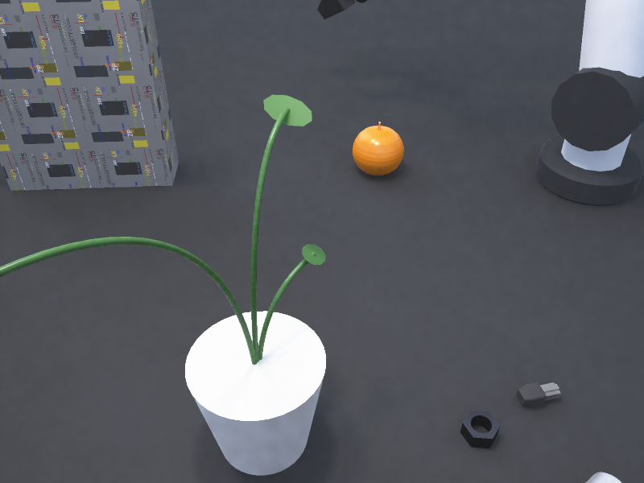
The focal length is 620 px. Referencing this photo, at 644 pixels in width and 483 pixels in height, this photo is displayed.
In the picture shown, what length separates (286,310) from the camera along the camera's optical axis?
0.61 metres

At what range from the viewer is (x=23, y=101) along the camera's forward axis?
708mm

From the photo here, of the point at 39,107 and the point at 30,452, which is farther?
the point at 39,107

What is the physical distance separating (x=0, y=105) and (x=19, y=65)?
58 millimetres

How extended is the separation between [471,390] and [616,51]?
0.40 m

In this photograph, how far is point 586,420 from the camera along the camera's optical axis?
51.3cm

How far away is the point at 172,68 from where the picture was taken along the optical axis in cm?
107.5

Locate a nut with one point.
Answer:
(483, 422)

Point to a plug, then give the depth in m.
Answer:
(537, 394), 0.518 m

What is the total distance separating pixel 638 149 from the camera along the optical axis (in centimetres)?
85.2

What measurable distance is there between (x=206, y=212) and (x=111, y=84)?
178 mm

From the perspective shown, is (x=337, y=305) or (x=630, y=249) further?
(x=630, y=249)

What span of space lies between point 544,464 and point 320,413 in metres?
0.18

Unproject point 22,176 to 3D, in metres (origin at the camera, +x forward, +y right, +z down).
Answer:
(0.769, -0.369, -0.080)

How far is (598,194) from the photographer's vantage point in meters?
0.73

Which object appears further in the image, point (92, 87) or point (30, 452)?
point (92, 87)

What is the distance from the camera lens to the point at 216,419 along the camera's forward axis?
42.0 centimetres

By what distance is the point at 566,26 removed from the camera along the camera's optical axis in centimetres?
122.2

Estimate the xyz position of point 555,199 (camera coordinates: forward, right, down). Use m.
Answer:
(0.761, 0.285, -0.052)
